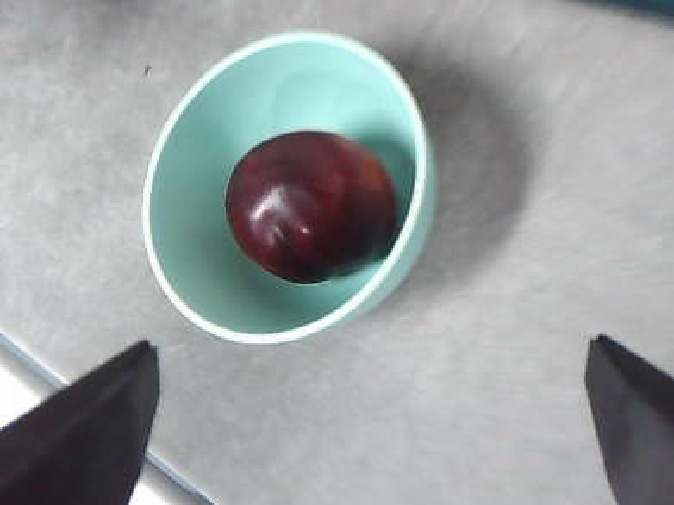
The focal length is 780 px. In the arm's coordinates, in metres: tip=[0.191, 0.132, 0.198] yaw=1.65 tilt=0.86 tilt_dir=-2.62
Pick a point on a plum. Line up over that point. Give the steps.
Plum: at (312, 207)
Spot straight below the gripper: (598, 432)
Offset right in the picture ~ -0.080 m
Offset up in the picture ~ 0.075 m
Picture right, in the arm's axes = (cos(yaw), sin(yaw)) = (cos(1.65), sin(1.65)) = (-0.079, 0.997)
Picture up, in the arm's axes = (-sin(yaw), cos(yaw)) = (-0.997, -0.079)
Move = offset right * picture right + offset up * picture up = -0.080 * (-0.079, 0.997) + 0.075 * (-0.997, -0.079) = (-0.068, -0.086) m
New position = tip + move = (0.191, 0.132) + (-0.068, -0.086) = (0.123, 0.046) m
Length of the move = sqrt((-0.068)**2 + (-0.086)**2) = 0.110 m
Already lined up (within 0.02 m)? 0.110 >= 0.02, so no
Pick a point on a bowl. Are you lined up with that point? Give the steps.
Bowl: at (192, 137)
Spot straight below the gripper: (598, 432)
Offset right in the picture ~ -0.139 m
Offset up in the picture ~ 0.114 m
Picture right, in the arm's axes = (cos(yaw), sin(yaw)) = (cos(1.65), sin(1.65)) = (-0.079, 0.997)
Picture up, in the arm's axes = (-sin(yaw), cos(yaw)) = (-0.997, -0.079)
Move = offset right * picture right + offset up * picture up = -0.139 * (-0.079, 0.997) + 0.114 * (-0.997, -0.079) = (-0.103, -0.148) m
New position = tip + move = (0.191, 0.132) + (-0.103, -0.148) = (0.088, -0.016) m
Length of the move = sqrt((-0.103)**2 + (-0.148)**2) = 0.180 m
Lined up (within 0.02 m)? 0.180 >= 0.02, so no
